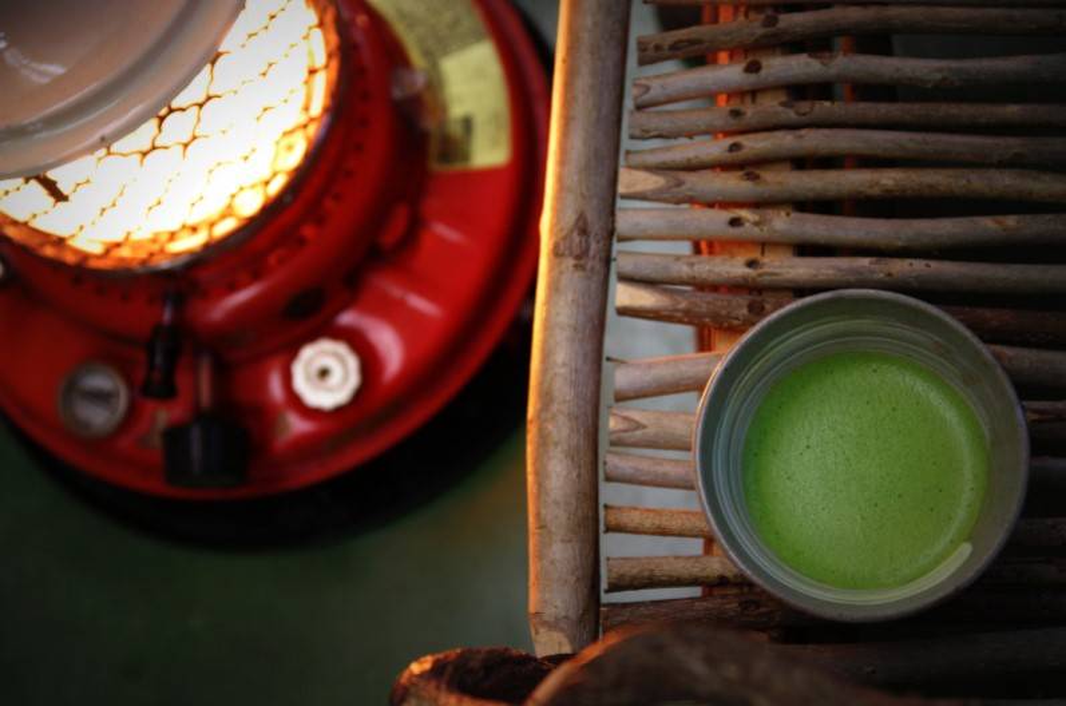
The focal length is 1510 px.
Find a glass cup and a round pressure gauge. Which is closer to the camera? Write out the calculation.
Glass cup: pixel (856, 334), depth ≈ 57.1 cm
Round pressure gauge: pixel (94, 400), depth ≈ 79.0 cm
Depths: 57.1 < 79.0
Closer to the camera: glass cup
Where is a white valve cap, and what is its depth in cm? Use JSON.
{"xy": [327, 375], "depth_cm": 77.5}
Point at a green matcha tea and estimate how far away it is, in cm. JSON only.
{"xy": [864, 469], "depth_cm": 56.8}
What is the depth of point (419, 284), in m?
0.79
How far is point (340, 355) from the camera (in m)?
0.78
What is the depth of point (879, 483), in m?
0.57
